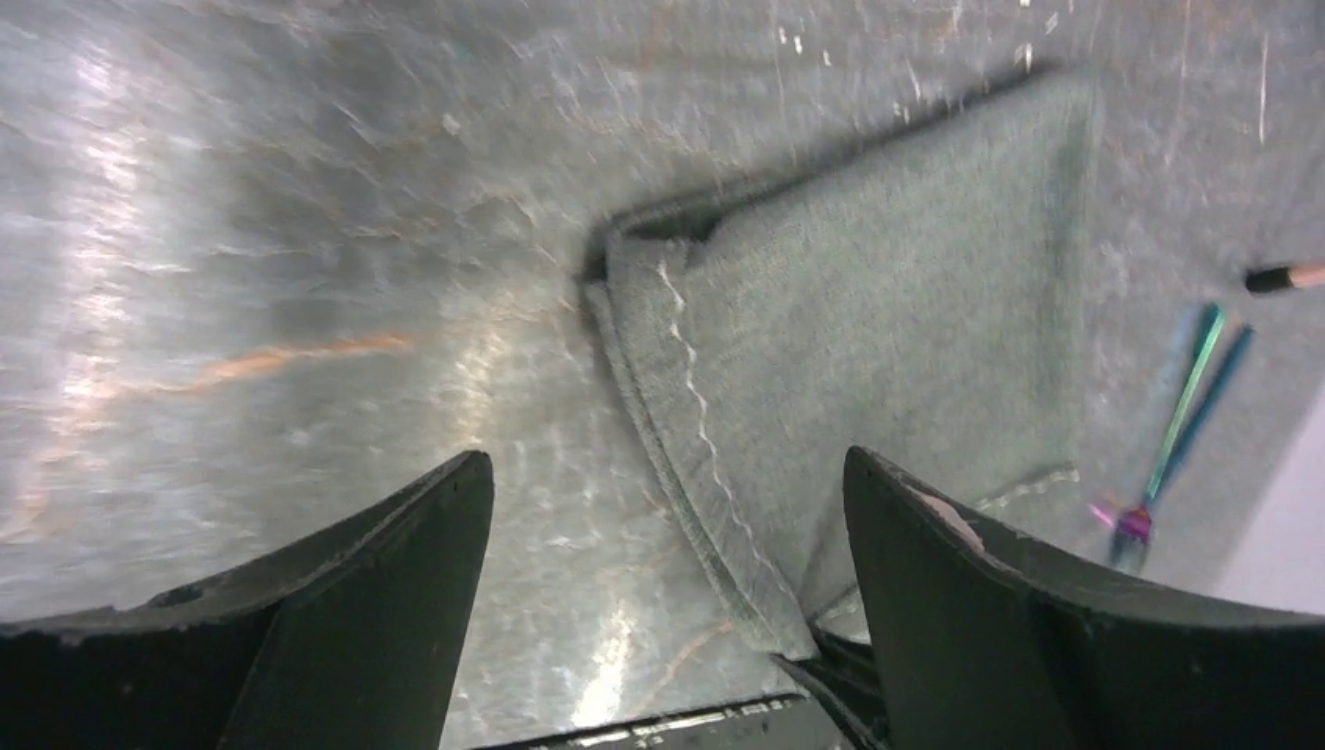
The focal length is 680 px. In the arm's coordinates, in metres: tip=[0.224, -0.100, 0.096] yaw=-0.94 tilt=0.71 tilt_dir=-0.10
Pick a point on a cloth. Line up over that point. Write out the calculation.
Cloth: pixel (839, 305)
Going straight down, the gripper lands at: (530, 346)
Gap right in the image ≈ 0.132 m
Gap up in the image ≈ -0.004 m
Image right, in the arm's axes = (cos(yaw), sin(yaw)) = (cos(-0.94), sin(-0.94)) = (0.590, -0.808)
Image up, in the arm's axes = (-sin(yaw), cos(yaw)) = (0.808, 0.590)
Move = gap right · image right + gap up · image up = 0.132 · (0.590, -0.808) + (-0.004) · (0.808, 0.590) = (0.075, -0.109) m
New position = tip + move = (0.224, -0.100) + (0.075, -0.109) = (0.299, -0.209) m
Distance to move = √(0.075² + (-0.109)²) = 0.132 m
Lined up before moving (within 0.02 m)? 0.132 ≥ 0.02, so no
